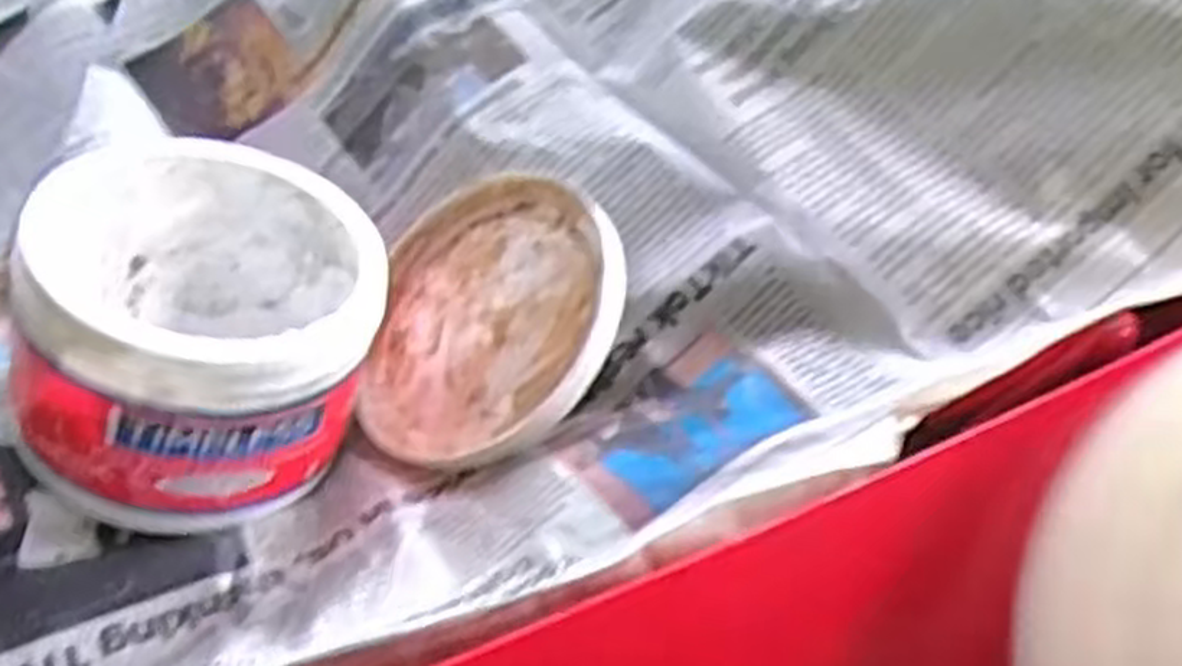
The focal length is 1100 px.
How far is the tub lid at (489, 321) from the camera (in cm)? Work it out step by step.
Opposite edges: (487, 177), (486, 465)
True size ≈ 9.9 cm
Size in the image = √((487 - 486)² + (465 - 177)²) = 288 px
Distance = focal length · true size / size in the image = 1100 · 9.9 / 288 = 37.8 cm
